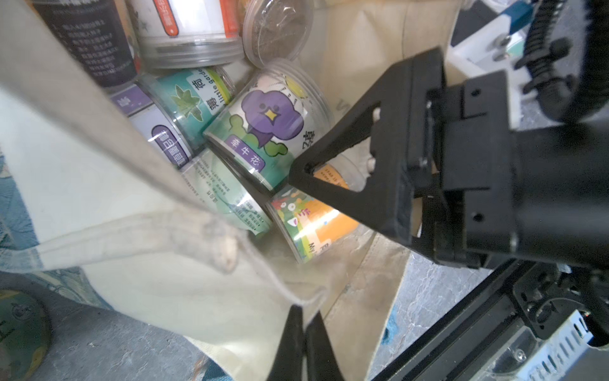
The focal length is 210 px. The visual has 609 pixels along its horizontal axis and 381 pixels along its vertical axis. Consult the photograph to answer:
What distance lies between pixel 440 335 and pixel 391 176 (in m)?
0.268

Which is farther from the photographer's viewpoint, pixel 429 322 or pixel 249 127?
pixel 429 322

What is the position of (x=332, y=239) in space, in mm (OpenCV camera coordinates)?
(20, 29, 141)

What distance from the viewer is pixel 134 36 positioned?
0.138 metres

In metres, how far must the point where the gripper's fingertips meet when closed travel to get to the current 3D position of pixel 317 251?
0.049

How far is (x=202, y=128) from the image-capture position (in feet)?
0.495

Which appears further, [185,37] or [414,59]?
[185,37]

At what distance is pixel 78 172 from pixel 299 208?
0.096 m

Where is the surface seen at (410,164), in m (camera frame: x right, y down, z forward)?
(0.037, -0.009, 0.073)

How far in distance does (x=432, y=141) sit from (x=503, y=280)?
302mm

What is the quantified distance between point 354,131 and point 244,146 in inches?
2.84

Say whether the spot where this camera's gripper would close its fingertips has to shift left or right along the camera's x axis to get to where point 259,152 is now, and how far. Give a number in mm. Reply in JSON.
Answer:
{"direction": "left", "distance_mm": 28}

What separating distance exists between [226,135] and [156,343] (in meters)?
0.201

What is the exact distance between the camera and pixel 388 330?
23.6cm

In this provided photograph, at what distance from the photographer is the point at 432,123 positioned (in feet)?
0.259

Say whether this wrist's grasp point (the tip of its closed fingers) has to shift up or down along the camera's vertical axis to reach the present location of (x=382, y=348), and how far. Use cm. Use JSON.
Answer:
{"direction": "down", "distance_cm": 11.0}

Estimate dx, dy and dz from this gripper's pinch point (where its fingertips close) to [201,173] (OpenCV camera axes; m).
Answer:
(-0.067, -0.062, 0.047)

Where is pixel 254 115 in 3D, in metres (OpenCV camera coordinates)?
(-0.033, -0.049, 0.144)

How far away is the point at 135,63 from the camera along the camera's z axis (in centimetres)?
14.3

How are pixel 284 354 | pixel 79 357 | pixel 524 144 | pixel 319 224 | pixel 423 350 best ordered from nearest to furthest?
pixel 284 354 → pixel 524 144 → pixel 319 224 → pixel 79 357 → pixel 423 350

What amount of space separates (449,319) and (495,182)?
25.4cm

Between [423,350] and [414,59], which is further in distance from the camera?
[423,350]

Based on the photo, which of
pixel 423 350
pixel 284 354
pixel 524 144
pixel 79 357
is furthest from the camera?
pixel 423 350

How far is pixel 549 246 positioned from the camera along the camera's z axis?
0.272 feet

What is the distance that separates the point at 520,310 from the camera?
25.9 centimetres

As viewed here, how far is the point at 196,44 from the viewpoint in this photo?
140mm

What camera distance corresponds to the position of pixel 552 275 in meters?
0.265
